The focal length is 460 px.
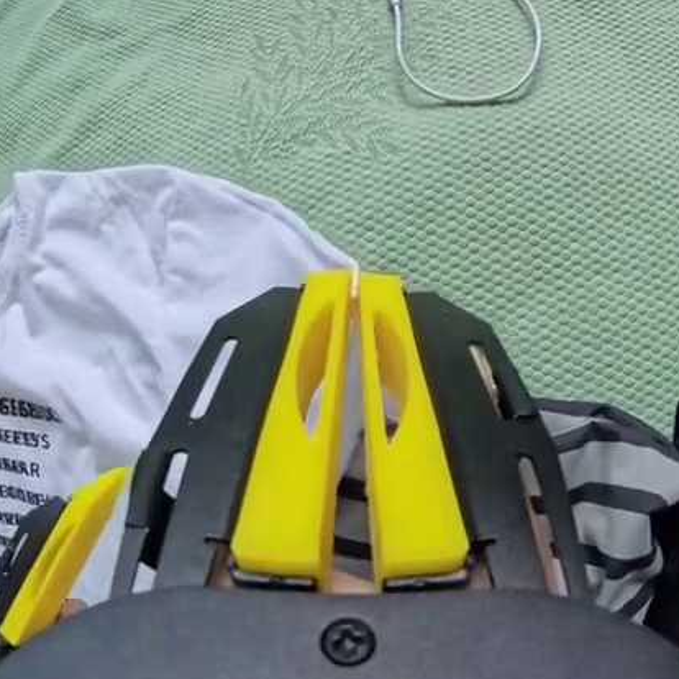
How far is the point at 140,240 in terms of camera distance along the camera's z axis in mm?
291

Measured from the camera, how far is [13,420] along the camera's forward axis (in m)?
0.32

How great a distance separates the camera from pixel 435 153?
260mm

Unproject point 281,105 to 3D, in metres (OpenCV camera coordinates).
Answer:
(-0.043, -0.162, 0.292)

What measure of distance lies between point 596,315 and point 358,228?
150mm

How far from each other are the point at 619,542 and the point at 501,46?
0.31m

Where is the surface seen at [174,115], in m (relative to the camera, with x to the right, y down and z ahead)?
(-0.127, -0.166, 0.308)

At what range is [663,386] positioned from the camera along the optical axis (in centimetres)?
22.6

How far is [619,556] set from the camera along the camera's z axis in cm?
17.5

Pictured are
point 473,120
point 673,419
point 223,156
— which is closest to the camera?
point 673,419

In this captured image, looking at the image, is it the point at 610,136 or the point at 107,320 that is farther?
the point at 107,320

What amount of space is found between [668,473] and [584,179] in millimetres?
174

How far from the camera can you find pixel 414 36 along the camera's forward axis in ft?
0.90

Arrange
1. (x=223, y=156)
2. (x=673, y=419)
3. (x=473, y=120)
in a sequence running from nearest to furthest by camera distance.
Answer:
(x=673, y=419) → (x=473, y=120) → (x=223, y=156)

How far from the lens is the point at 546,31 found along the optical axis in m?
0.25

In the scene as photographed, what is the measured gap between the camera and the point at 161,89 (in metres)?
0.31

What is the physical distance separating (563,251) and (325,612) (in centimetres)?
24.8

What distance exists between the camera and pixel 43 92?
1.092ft

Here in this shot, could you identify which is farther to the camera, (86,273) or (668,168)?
(86,273)

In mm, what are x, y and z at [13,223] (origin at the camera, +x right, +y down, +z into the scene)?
(-268, -87, 314)

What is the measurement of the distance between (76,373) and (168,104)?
8.37 inches

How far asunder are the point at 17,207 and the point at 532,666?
0.42 meters
